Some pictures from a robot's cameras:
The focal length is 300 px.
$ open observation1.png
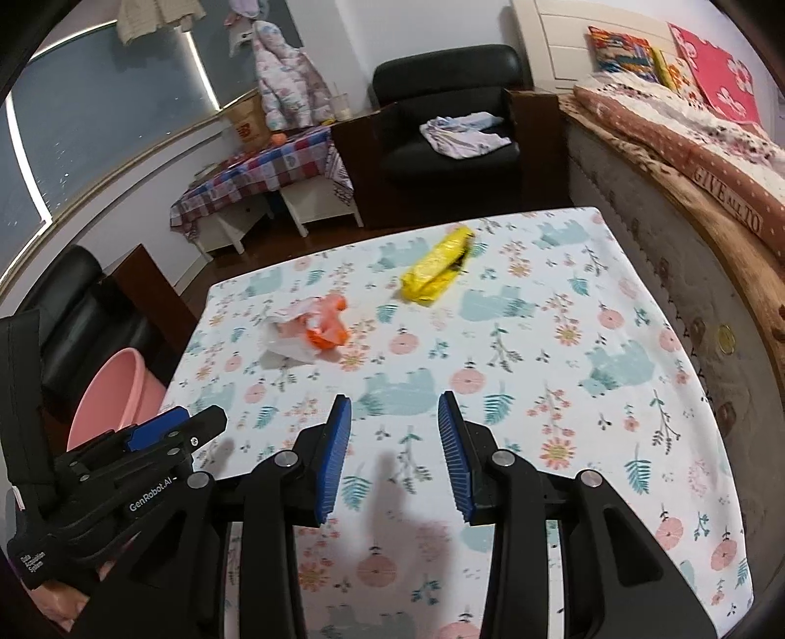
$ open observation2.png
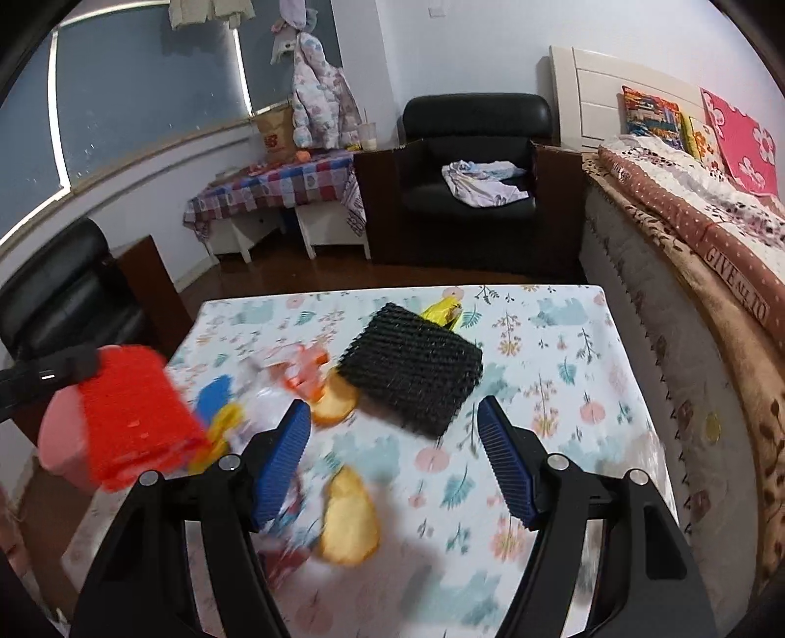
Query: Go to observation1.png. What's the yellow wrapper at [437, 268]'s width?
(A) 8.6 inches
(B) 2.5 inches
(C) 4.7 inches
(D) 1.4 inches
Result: (D) 1.4 inches
